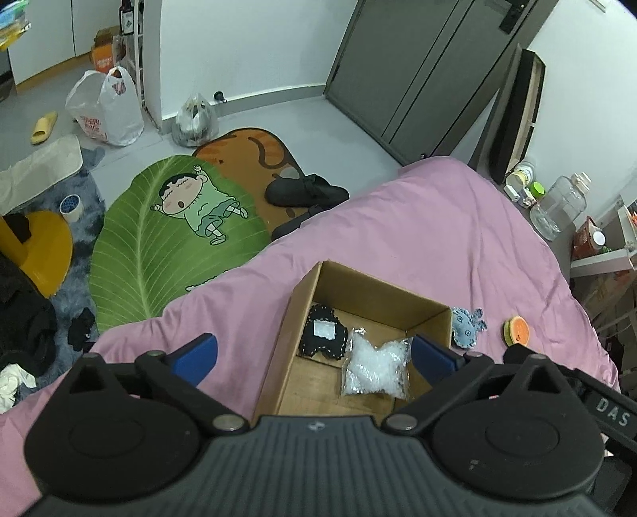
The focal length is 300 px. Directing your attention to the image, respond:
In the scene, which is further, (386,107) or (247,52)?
(386,107)

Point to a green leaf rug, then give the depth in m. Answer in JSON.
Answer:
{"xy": [159, 247], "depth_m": 0.818}

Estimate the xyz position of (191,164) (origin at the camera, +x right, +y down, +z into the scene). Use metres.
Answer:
(-0.467, -0.381, 1.001)

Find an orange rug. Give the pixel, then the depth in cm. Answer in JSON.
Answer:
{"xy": [247, 151], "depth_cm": 111.4}

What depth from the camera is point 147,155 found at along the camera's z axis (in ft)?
3.19

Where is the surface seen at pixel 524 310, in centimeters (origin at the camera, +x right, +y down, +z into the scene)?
(40.1, 8.7, 46.4)

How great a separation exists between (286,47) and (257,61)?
0.16m

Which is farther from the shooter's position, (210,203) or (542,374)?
(210,203)

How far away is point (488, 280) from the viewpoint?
0.47 metres

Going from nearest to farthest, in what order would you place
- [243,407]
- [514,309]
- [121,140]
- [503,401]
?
[503,401]
[243,407]
[514,309]
[121,140]

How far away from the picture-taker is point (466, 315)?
1.333 feet

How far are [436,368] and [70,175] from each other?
127.8 centimetres

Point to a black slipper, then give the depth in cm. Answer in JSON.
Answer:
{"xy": [306, 191], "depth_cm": 100.5}

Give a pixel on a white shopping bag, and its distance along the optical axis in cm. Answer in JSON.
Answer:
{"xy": [104, 107], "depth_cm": 73.4}

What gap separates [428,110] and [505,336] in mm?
1088

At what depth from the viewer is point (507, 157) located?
0.68 m

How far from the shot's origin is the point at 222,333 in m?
0.31

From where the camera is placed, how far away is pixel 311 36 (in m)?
1.09

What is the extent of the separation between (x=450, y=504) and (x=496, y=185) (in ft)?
2.97

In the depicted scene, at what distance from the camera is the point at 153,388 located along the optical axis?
0.07 metres

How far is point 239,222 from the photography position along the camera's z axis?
3.087 feet
